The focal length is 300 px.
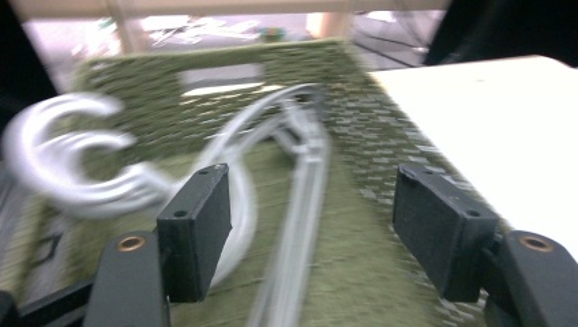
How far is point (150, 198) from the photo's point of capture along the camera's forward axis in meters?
0.187

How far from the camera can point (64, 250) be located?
0.602 ft

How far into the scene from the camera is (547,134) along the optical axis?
43.0 centimetres

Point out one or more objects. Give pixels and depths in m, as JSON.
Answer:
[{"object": "basket", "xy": [355, 225], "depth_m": 0.296}]

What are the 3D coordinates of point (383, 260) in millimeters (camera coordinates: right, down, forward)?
(87, 90, 272)

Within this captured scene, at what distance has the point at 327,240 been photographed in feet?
0.928

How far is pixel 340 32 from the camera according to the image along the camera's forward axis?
162.1 cm

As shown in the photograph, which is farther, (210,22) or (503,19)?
(210,22)

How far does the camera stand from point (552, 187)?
359 mm

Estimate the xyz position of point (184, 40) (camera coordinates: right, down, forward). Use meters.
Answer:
(-0.660, -0.778, 1.855)

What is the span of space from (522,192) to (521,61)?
39.6cm

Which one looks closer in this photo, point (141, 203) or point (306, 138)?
point (141, 203)

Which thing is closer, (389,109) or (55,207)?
(55,207)

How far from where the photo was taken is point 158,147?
13.20 inches

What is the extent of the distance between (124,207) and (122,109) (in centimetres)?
15.7

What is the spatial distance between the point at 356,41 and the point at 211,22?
3.291 ft

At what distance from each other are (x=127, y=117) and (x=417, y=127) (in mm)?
279

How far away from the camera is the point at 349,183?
1.087 feet
